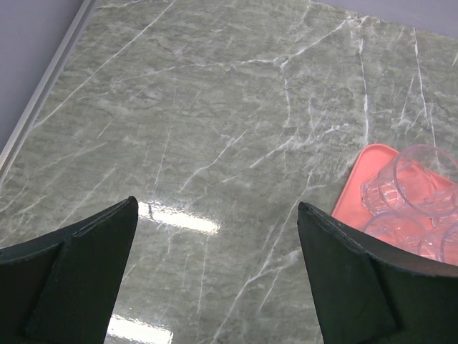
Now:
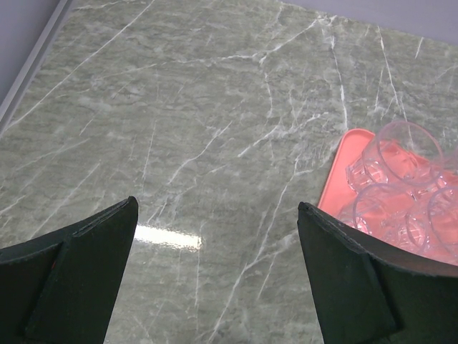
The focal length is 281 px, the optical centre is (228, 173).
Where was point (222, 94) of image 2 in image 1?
[239, 100]
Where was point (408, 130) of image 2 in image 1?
[435, 148]
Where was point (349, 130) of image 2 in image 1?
[369, 144]
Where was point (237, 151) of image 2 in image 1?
[250, 162]
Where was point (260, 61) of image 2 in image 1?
[280, 66]
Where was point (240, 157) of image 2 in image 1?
[252, 168]
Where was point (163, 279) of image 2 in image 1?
[168, 285]
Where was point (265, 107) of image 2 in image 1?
[282, 116]
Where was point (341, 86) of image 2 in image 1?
[365, 95]
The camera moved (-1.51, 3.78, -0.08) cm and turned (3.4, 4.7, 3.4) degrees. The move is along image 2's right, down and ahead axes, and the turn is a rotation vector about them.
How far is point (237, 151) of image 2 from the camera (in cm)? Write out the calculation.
Match in image 1: (250, 162)
Lens distortion: small
With the camera's turn undone = (250, 162) rotated by (-3.4, -4.7, -3.4) degrees = (227, 178)
Disparity in y = 178 − 151 = 27 px
Pixels from centre = 178 − 173 = 5 px
Depth = (focal length × move down − pixels from centre × move ahead) / disparity = (281 × 3.78 − 5 × (-0.08)) / 27 = (1062.18 − (-0.4)) / 27 = 1062.58 / 27 = 39.4 cm
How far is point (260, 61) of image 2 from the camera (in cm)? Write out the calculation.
Match in image 1: (280, 66)
Lens distortion: small
With the camera's turn undone = (280, 66) rotated by (-3.4, -4.7, -3.4) degrees = (250, 84)
Disparity in y = 84 − 61 = 23 px
Pixels from centre = 84 − 173 = -89 px
Depth = (focal length × move down − pixels from centre × move ahead) / disparity = (281 × 3.78 − (-89) × (-0.08)) / 23 = (1062.18 − 7.12) / 23 = 1055.06 / 23 = 45.9 cm
